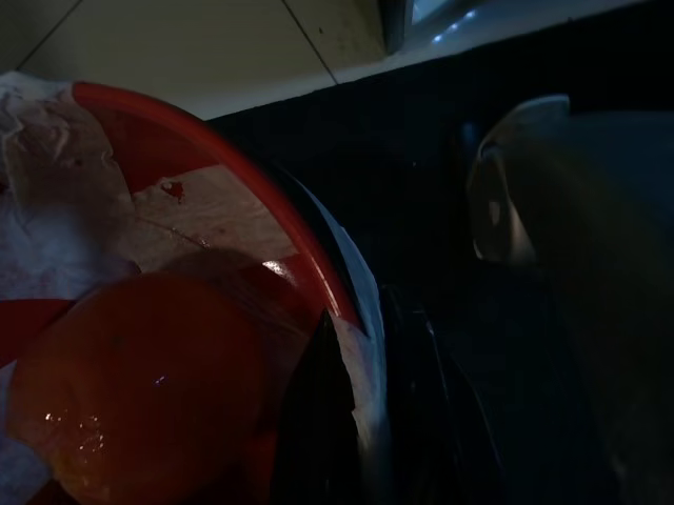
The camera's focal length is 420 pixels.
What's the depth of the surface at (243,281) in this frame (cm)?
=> 13.1
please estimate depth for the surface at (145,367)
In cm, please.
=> 9.9
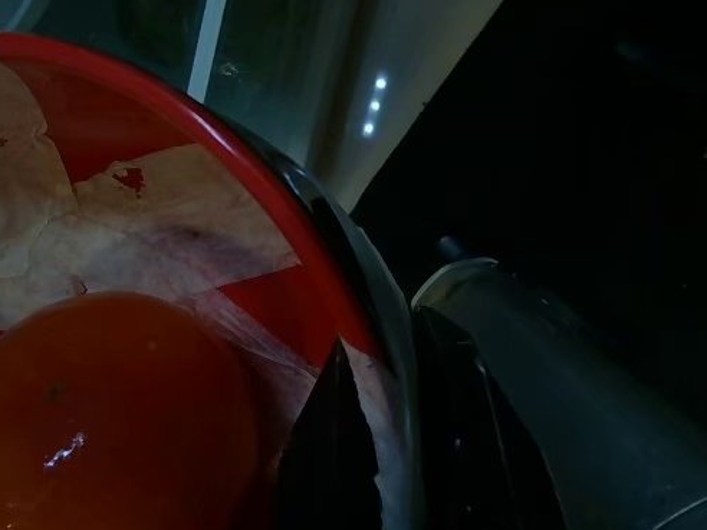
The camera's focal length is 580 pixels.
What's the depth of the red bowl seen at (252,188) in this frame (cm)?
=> 7.0
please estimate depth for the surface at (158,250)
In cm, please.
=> 12.6
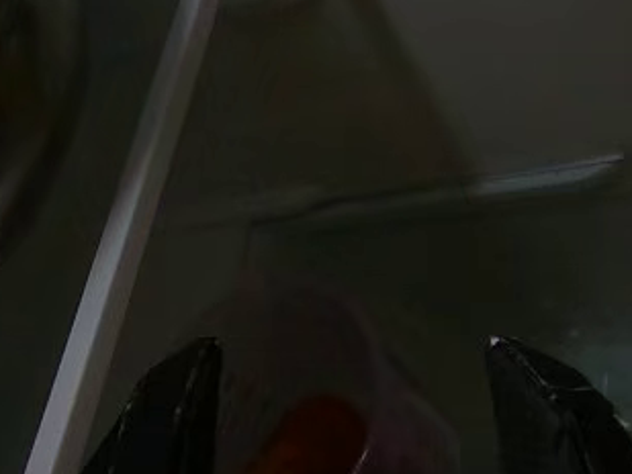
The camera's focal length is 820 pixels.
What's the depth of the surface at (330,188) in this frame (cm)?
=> 47.8
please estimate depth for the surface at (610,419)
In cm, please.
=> 8.7
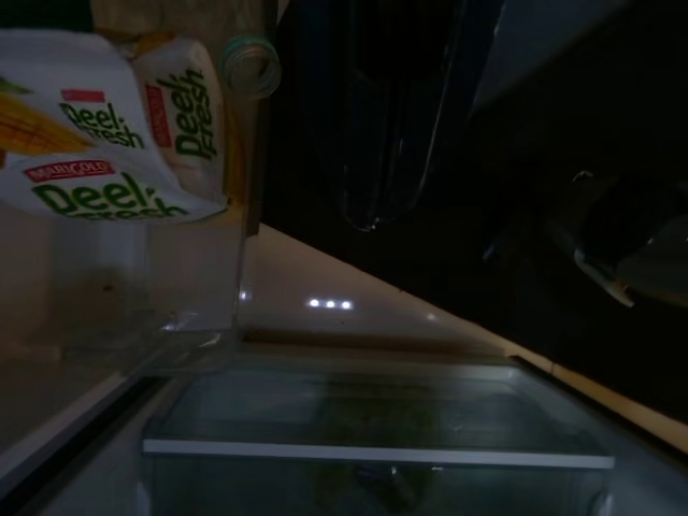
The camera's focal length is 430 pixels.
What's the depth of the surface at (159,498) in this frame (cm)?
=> 45.2
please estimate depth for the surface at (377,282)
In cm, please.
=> 71.7
